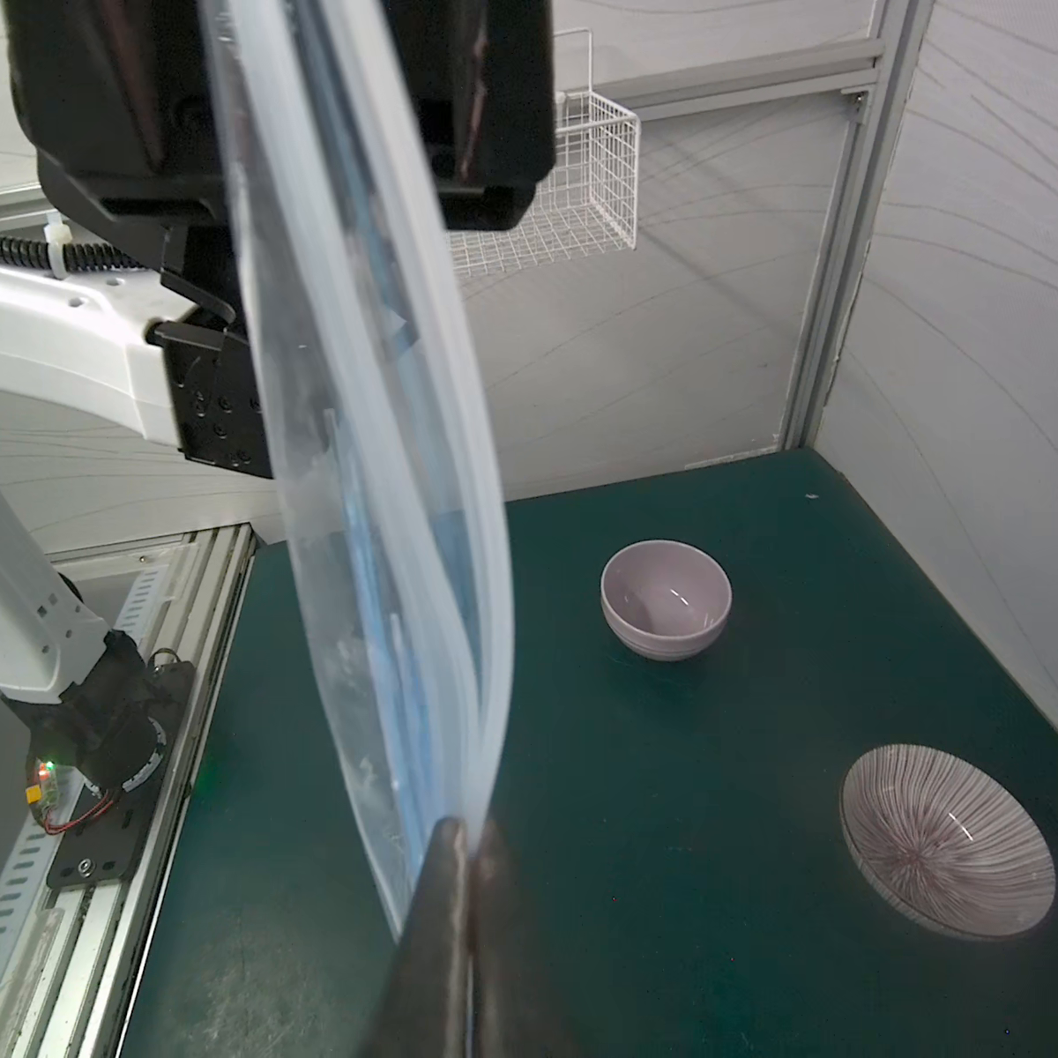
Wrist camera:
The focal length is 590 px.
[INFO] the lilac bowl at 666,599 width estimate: 0.121 m
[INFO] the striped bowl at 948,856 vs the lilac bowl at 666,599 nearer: The striped bowl
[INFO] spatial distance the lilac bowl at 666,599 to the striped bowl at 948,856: 0.272 m
